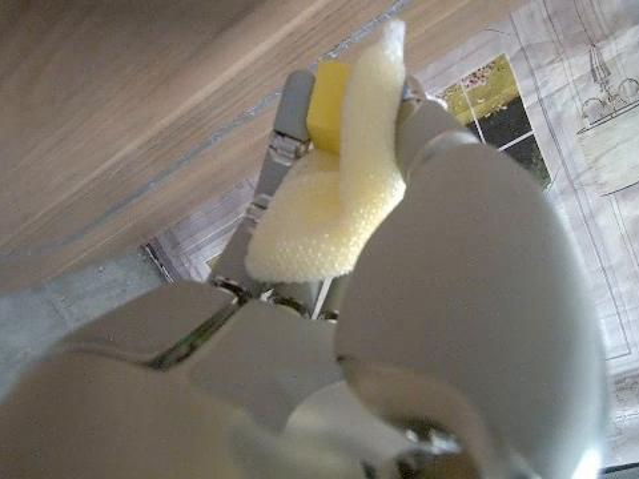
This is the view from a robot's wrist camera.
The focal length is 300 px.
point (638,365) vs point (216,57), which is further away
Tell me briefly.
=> Point (638,365), by depth.
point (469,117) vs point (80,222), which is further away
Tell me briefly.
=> Point (469,117), by depth.
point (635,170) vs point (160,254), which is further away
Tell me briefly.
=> Point (160,254), by depth.
